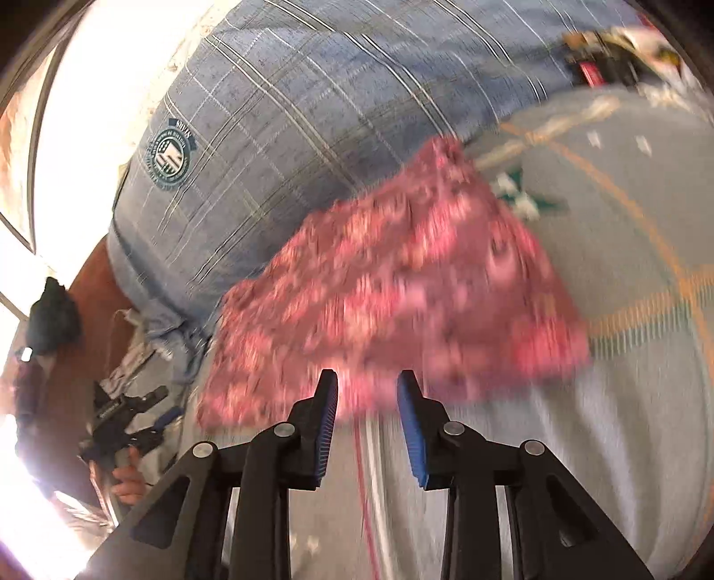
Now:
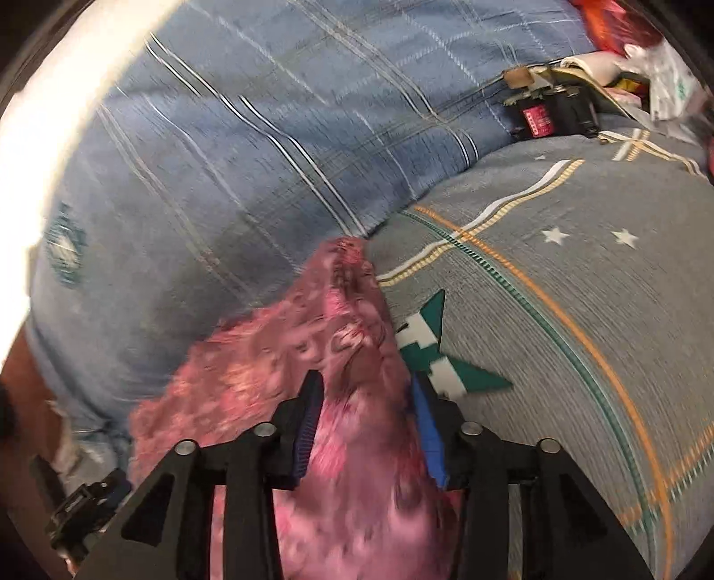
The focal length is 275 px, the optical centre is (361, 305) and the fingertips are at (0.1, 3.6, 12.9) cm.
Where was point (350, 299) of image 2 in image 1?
[457, 162]
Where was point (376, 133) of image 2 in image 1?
[469, 70]
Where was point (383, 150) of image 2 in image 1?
[475, 83]
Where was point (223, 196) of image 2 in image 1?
[345, 105]
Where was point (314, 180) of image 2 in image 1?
[422, 99]
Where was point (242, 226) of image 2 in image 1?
[361, 128]
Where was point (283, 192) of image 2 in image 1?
[396, 106]
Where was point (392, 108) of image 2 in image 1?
[479, 54]
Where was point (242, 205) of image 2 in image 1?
[361, 113]
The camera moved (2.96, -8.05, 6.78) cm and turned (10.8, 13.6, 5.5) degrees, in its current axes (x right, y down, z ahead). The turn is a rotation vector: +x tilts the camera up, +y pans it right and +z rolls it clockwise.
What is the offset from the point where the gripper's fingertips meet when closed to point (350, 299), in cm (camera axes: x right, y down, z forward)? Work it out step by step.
Same point in image 1: (457, 162)
Lens distortion: too large to triangulate
Depth by eye ≈ 16.1 cm
Right of the camera = (x - centre x) × depth / focal length = (350 - 361) × 16.1 / 275 = -0.6 cm
Down from the camera = (y - centre y) × depth / focal length = (299 - 305) × 16.1 / 275 = -0.4 cm
Offset = (right, down, depth) - fingertips = (-0.6, -0.4, 16.1) - (0.1, 3.6, 12.9) = (-0.7, -4.0, 3.2) cm
Between the fingers? no
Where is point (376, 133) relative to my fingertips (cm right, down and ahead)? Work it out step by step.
Same point in image 1: (469, 70)
Lens distortion: too large to triangulate
Depth by eye ≈ 22.7 cm
Right of the camera ≈ 1.4 cm
Down from the camera ≈ -16.7 cm
Offset = (right, down, depth) - fingertips = (1.4, -16.7, 22.7) - (0.1, 3.6, 12.9) = (1.3, -20.3, 9.8) cm
Between the fingers? no
